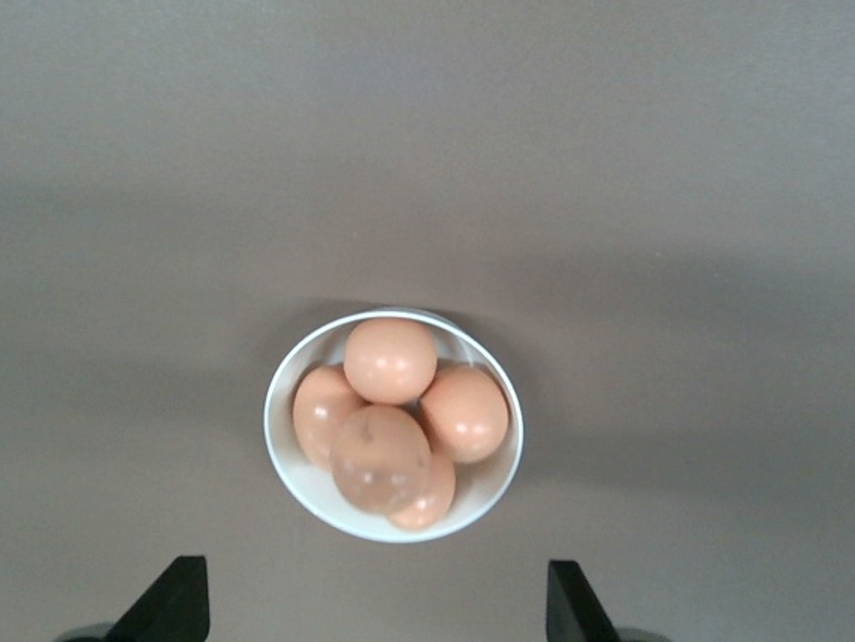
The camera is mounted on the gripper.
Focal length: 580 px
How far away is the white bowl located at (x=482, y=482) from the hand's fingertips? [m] My estimate: 0.124 m.
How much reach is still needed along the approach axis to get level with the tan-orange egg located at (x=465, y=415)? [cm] It's 9.4 cm.
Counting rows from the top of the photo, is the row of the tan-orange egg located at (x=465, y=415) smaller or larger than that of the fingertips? The row number is smaller for the tan-orange egg located at (x=465, y=415).
